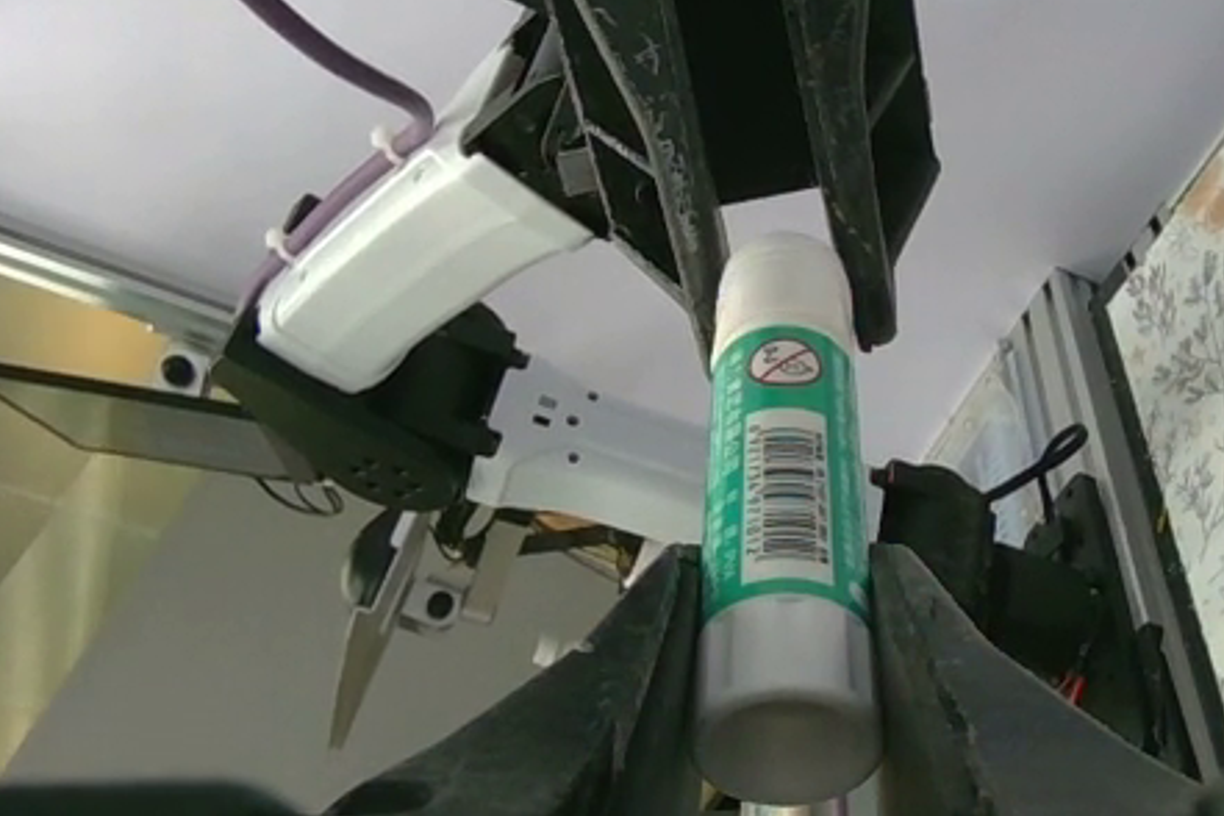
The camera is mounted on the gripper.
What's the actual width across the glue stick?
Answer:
roughly 18 mm
